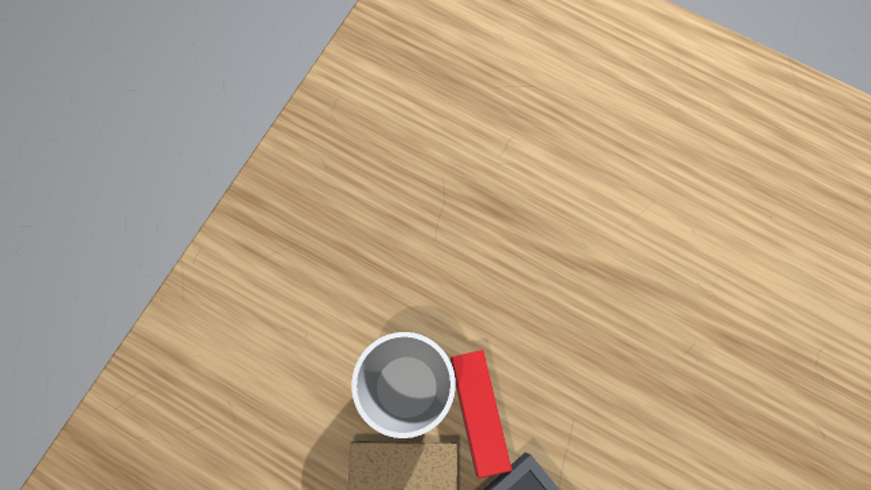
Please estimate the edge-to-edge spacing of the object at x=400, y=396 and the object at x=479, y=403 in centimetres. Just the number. 0.5
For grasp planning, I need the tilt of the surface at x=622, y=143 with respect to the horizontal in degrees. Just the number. 0
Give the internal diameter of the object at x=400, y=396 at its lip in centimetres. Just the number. 5.2
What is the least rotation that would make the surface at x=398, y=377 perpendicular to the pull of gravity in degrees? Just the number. 0
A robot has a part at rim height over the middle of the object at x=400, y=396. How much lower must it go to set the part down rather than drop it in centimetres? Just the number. 4.9
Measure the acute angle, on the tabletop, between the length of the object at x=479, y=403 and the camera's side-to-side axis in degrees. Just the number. 78
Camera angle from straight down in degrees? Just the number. 15
